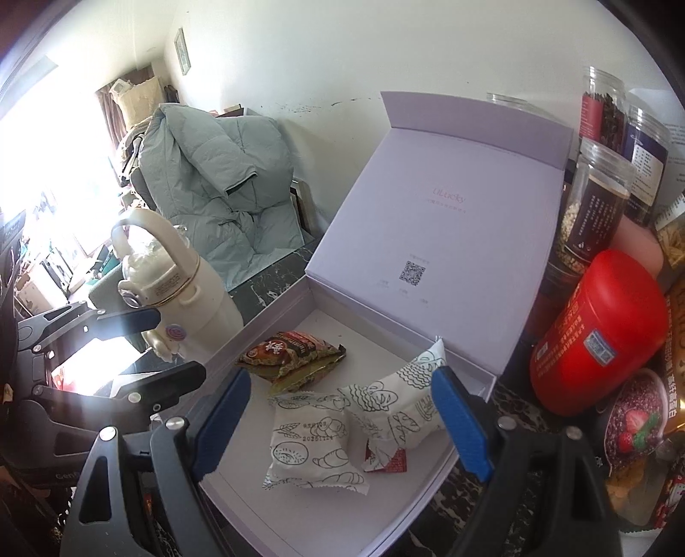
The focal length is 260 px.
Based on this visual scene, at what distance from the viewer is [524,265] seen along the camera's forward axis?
187mm

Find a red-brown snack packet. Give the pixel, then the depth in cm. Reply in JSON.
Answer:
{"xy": [295, 353], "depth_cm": 22.3}

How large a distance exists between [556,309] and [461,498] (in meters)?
0.202

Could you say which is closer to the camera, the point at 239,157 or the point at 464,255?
the point at 464,255

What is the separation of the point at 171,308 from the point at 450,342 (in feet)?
0.822

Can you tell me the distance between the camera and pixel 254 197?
774 millimetres

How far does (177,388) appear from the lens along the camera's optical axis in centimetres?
11.5

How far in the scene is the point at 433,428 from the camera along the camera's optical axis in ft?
0.573

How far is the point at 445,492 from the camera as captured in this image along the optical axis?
0.172 meters

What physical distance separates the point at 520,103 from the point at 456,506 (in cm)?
46.3

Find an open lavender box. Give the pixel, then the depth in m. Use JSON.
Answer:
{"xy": [264, 326], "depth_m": 0.275}

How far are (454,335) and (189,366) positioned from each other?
19.7 cm

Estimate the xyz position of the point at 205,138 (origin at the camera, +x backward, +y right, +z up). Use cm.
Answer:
(-61.2, -40.7, 47.6)

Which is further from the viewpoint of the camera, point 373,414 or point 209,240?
point 209,240

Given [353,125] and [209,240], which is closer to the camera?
[353,125]

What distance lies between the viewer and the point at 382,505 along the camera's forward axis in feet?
0.563

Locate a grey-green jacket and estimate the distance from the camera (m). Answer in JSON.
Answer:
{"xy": [214, 171], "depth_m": 0.631}

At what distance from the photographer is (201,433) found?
0.066 meters

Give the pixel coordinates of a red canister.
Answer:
(599,326)

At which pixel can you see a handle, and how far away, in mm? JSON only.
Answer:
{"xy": [158, 232], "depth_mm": 172}

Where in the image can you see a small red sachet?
(394, 463)

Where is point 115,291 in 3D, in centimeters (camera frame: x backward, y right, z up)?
(-78.3, -91.5, 2.2)

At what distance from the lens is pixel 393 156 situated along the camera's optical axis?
0.279 metres
